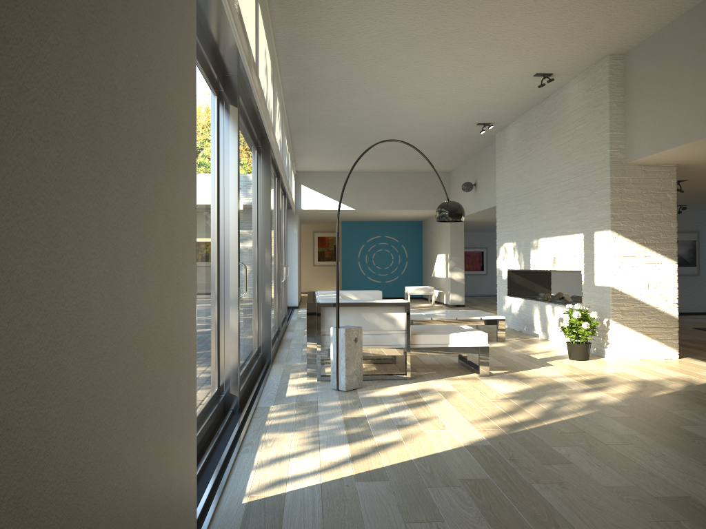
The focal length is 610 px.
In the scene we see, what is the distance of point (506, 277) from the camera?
30.6 ft

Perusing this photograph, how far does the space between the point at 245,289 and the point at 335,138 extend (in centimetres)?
640

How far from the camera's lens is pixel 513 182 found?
895cm

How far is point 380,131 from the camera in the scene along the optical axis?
960 centimetres

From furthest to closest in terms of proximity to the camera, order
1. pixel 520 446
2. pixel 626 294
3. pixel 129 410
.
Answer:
1. pixel 626 294
2. pixel 520 446
3. pixel 129 410

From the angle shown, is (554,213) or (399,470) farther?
(554,213)

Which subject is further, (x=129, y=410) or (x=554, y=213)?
(x=554, y=213)

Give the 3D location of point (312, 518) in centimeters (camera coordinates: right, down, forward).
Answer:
(-15, 98, 230)

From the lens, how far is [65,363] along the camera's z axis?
972 millimetres

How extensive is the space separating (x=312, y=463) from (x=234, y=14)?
218cm

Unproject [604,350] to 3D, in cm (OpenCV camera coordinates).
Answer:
(256, 95, 622)

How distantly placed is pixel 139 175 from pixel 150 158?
0.11 meters

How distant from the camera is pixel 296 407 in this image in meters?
4.10

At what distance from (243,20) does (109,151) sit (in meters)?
2.41

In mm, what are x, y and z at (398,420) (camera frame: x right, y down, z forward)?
(276, 1003, 3739)

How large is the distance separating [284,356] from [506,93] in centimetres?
414

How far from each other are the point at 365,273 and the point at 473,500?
14.6m

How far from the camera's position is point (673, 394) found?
14.6ft

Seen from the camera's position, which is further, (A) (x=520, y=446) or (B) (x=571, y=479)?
(A) (x=520, y=446)

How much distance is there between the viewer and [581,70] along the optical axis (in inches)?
260

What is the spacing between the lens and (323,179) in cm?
1361

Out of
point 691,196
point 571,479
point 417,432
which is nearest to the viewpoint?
point 571,479

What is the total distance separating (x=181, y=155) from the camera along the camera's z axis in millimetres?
1846
